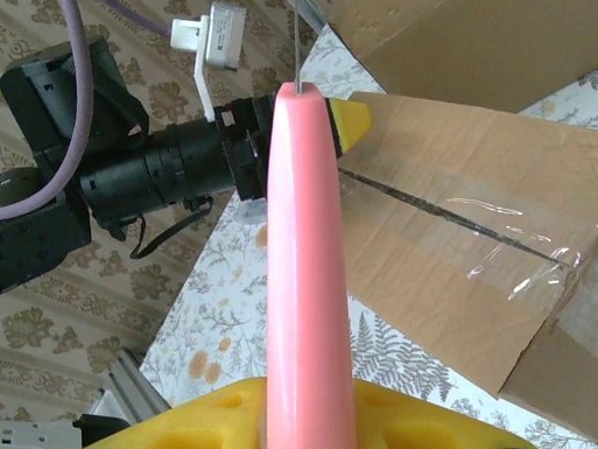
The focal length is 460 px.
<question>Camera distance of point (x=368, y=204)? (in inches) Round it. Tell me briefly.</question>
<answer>Maybe 12 inches.</answer>
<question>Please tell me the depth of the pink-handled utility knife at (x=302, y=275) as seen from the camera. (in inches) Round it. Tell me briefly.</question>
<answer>The camera is 2 inches from the pink-handled utility knife at (x=302, y=275).</answer>
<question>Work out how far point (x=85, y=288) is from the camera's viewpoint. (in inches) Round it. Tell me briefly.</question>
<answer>Around 29 inches.</answer>
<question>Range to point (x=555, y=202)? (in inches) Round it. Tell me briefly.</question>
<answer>That's 9 inches.</answer>
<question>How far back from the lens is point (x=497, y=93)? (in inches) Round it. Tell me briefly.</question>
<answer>It's roughly 17 inches from the lens.</answer>
